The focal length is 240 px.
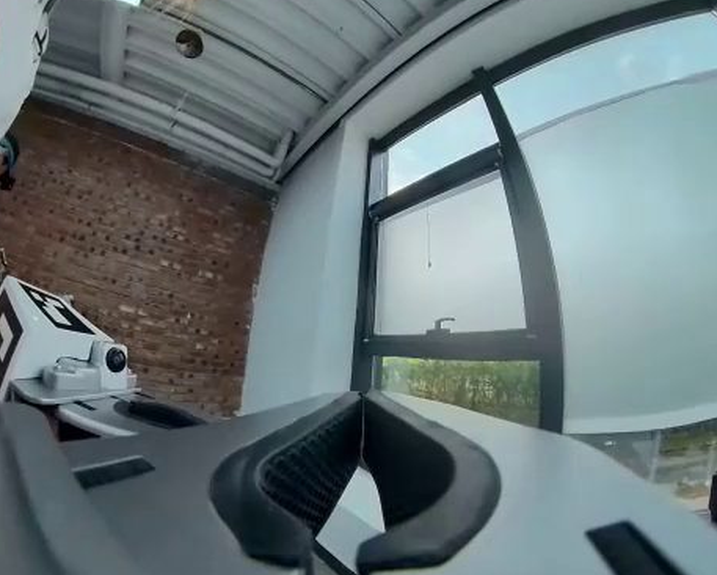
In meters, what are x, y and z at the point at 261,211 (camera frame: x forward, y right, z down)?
(2.173, -0.954, -0.732)

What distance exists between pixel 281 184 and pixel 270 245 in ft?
2.46

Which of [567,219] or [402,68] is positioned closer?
[567,219]

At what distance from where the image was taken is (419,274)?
1.20m

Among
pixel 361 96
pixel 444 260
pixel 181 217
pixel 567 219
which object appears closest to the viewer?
pixel 567 219

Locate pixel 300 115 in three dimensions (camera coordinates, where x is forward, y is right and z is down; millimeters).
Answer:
(1784, -527, -1507)

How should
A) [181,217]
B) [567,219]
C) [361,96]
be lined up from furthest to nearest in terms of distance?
[181,217] > [361,96] > [567,219]

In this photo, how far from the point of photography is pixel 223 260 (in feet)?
6.22

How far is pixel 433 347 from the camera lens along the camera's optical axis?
1.02 meters

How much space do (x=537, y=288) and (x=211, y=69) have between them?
251.8cm

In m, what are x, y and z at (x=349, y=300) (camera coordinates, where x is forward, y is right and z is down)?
(1.332, -0.053, 0.075)

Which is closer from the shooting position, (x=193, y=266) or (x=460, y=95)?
(x=460, y=95)

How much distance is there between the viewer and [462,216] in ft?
3.53

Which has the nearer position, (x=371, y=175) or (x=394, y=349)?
(x=394, y=349)

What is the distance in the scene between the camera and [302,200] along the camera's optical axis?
1.75 meters

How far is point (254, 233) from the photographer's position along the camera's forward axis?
211.0 centimetres

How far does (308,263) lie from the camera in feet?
4.65

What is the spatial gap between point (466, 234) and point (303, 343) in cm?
99.2

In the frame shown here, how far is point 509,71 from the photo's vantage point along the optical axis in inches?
36.48

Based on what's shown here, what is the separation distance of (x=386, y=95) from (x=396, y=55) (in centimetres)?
26.6

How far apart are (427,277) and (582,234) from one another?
70.4 cm

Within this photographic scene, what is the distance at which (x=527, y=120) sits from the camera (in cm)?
86.5

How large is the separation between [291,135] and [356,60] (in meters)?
0.94
